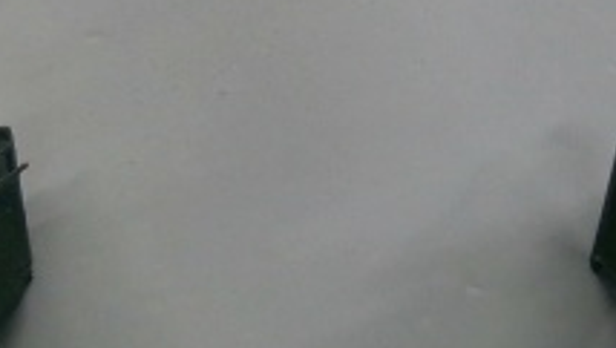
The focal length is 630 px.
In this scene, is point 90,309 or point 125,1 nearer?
point 90,309

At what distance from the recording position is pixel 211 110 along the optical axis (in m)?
0.105

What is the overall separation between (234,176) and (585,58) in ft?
0.219

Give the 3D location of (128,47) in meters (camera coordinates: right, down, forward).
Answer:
(-0.032, -0.022, 0.109)

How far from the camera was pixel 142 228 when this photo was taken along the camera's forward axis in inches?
3.77

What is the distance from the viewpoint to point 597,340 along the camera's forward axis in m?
0.094

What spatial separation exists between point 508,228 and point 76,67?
0.252ft

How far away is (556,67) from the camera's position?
11.4cm

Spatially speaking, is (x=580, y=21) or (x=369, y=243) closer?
(x=369, y=243)

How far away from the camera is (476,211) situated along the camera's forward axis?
0.331 ft

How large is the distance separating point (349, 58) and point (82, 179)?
5.0cm

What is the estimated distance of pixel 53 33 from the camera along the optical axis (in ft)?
0.357

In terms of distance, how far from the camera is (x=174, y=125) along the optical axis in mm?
103

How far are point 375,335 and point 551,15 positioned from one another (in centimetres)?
6.9

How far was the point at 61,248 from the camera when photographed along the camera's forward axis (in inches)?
3.68

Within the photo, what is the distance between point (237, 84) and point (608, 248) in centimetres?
6.4

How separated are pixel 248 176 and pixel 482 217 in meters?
0.037

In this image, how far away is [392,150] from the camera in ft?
0.342

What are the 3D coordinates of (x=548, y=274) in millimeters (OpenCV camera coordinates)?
(36, 15, 98)

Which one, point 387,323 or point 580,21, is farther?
point 580,21

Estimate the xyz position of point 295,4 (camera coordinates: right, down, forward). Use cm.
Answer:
(-0.3, -3.1, 11.5)
